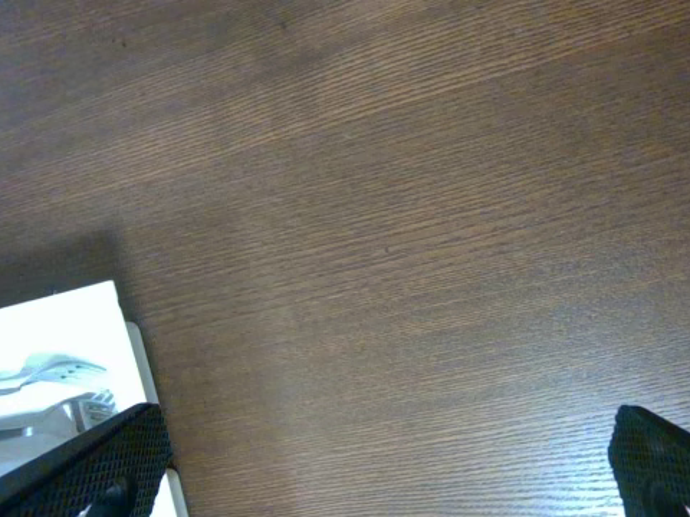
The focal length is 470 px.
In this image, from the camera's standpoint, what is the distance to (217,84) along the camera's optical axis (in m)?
0.31

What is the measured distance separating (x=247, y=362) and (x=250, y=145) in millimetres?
141

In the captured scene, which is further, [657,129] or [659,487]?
[657,129]

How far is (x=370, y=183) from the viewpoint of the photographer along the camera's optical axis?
290mm

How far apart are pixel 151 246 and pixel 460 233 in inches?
8.06

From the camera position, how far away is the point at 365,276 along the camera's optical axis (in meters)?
0.29

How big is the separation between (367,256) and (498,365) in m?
0.10

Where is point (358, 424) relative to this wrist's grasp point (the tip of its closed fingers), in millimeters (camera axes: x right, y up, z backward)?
(1, -71, -203)

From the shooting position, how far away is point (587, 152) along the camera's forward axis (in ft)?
0.85

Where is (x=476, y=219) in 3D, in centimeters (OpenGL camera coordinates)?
(8.0, 2.4, -27.6)

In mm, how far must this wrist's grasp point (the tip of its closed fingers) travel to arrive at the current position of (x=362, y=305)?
199

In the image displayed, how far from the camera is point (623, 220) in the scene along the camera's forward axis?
0.26 meters

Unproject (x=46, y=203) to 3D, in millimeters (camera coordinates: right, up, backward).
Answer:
(-207, 39, -341)

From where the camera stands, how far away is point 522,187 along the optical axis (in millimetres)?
270

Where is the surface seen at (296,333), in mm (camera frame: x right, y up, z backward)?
(-30, -48, -304)

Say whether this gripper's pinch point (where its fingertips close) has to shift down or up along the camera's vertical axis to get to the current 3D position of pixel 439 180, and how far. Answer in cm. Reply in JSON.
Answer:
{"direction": "up", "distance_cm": 8.2}

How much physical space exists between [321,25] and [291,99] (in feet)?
0.16

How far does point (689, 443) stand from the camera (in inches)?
2.73

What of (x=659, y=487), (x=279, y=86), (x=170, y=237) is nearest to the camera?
(x=659, y=487)

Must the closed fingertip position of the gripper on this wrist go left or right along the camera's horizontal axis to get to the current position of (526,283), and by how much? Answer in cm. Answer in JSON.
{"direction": "right", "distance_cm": 10.1}

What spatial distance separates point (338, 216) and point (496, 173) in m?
0.10

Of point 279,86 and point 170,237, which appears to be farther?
point 170,237

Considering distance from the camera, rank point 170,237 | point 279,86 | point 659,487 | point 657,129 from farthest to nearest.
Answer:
1. point 170,237
2. point 279,86
3. point 657,129
4. point 659,487

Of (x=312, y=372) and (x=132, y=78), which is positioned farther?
(x=132, y=78)

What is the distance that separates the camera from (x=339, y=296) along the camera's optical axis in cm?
29.7

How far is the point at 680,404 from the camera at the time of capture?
0.25 metres

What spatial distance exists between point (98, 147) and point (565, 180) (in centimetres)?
30.6
